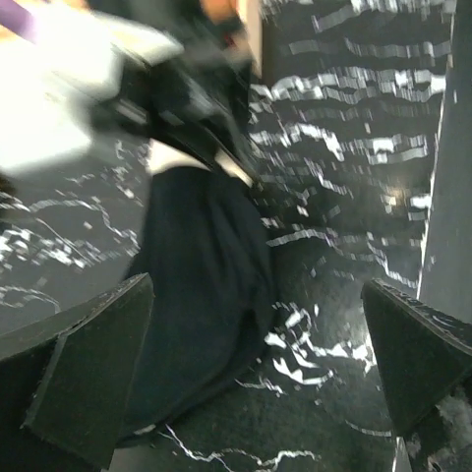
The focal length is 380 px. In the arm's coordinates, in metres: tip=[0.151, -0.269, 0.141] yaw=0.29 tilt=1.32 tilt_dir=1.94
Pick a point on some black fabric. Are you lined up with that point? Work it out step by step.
Black fabric: at (204, 255)
Going straight down, the gripper lands at: (313, 345)
Gap right in the image ≈ -0.076 m
Gap up in the image ≈ 0.067 m
Image right, in the arm's axes = (cos(yaw), sin(yaw)) = (cos(0.29), sin(0.29)) = (0.958, 0.286)
Image up, in the arm's axes = (-sin(yaw), cos(yaw)) = (-0.286, 0.958)
Move = gap right × image right + gap up × image up = -0.076 × (0.958, 0.286) + 0.067 × (-0.286, 0.958) = (-0.092, 0.042) m
Target = tip + move = (0.151, -0.269) + (-0.092, 0.042) = (0.059, -0.227) m
Length of the move = √((-0.092)² + 0.042²) = 0.101 m
Lined up (within 0.02 m)? 0.101 ≥ 0.02, so no
